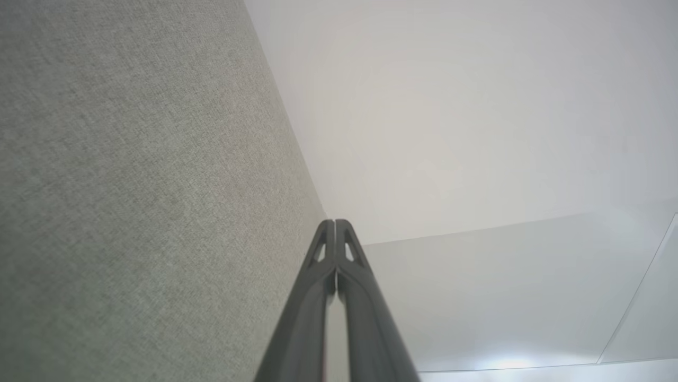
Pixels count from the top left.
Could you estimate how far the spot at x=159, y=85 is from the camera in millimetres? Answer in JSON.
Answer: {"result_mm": 166}
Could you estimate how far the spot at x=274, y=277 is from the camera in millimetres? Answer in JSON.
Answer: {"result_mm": 256}
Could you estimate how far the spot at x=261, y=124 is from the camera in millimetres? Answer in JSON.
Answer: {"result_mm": 290}
